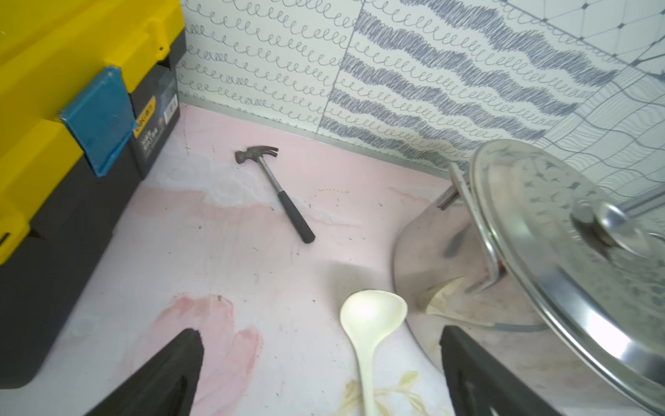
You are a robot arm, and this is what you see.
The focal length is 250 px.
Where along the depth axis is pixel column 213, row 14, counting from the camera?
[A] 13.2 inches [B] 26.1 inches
[A] 13.2 inches
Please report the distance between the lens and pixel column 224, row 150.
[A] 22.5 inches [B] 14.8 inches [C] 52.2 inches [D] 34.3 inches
[B] 14.8 inches
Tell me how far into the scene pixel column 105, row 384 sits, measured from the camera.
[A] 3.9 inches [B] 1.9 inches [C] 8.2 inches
[C] 8.2 inches
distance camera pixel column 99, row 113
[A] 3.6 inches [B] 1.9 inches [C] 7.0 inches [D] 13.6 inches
[C] 7.0 inches
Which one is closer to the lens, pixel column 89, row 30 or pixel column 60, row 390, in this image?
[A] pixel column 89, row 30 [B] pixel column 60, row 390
[A] pixel column 89, row 30
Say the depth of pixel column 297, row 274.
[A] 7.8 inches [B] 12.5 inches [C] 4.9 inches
[B] 12.5 inches
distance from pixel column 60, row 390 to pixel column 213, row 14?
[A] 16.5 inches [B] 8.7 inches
[A] 16.5 inches
